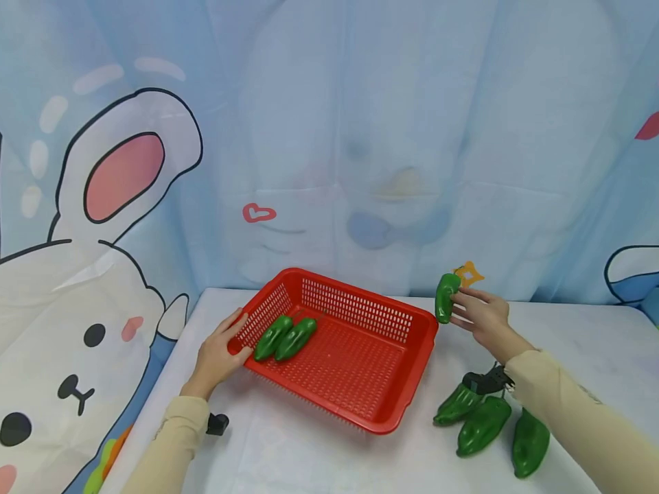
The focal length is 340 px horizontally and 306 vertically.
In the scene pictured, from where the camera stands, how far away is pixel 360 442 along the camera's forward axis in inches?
22.54

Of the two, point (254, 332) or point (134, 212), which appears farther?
point (254, 332)

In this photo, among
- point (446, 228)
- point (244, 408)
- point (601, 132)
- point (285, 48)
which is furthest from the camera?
point (446, 228)

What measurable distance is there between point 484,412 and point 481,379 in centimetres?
13.9

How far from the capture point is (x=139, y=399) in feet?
1.955

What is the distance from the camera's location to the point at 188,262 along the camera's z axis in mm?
758

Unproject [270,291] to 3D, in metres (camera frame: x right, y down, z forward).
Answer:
(-0.129, 0.107, 0.719)

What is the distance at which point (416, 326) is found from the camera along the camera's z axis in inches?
26.11

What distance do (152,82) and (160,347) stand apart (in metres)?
0.548

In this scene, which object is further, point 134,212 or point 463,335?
point 463,335

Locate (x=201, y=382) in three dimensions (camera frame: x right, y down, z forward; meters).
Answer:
(-0.210, 0.249, 0.540)

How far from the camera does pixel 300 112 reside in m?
0.533

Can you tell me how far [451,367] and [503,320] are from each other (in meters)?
0.211

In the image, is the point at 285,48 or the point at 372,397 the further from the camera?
the point at 372,397

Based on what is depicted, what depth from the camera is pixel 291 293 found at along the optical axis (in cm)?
78.0

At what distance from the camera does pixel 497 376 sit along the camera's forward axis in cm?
48.1

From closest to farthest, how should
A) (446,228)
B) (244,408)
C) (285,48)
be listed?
1. (285,48)
2. (244,408)
3. (446,228)

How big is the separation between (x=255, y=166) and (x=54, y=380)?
1.527 ft

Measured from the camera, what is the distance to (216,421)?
52.7 cm

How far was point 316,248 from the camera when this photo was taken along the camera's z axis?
752 mm

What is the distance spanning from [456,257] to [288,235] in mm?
371

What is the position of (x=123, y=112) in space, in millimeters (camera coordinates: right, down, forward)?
(-303, -221, 474)

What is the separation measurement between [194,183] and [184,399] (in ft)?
1.368
